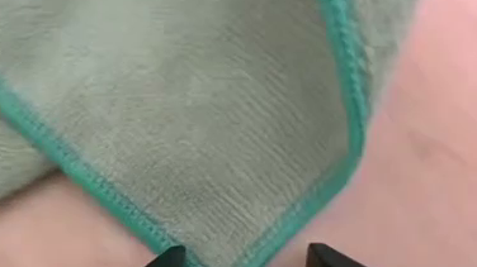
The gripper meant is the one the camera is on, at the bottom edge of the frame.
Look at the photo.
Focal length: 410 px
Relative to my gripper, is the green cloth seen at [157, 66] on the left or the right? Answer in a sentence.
For alignment with the green cloth seen at [157, 66], the direction of travel is left.
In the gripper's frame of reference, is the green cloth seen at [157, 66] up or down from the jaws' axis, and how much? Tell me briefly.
It's 1.9 inches up in the gripper's frame.
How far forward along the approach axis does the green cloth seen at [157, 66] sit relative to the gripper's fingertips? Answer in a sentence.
Measured along the approach axis, the fingertips are short of the green cloth seen at [157, 66] by 1.2 inches.
